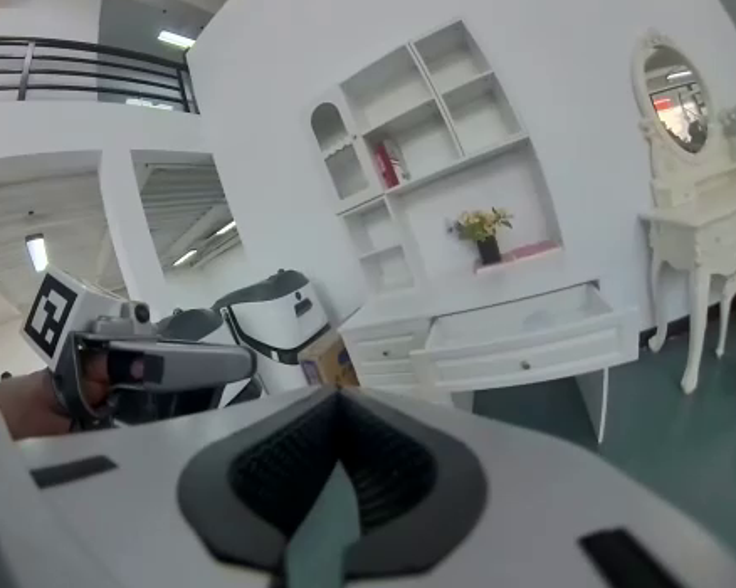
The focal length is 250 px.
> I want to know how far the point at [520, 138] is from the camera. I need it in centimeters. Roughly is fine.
Roughly 87 centimeters
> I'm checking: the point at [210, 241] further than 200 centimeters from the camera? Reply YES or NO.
YES
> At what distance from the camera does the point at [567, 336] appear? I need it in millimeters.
Roughly 539 millimeters
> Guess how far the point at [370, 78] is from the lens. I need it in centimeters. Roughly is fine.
Roughly 106 centimeters
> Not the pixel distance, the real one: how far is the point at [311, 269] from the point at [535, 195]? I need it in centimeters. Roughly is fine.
Roughly 146 centimeters
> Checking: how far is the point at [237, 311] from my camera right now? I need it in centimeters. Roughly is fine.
Roughly 130 centimeters
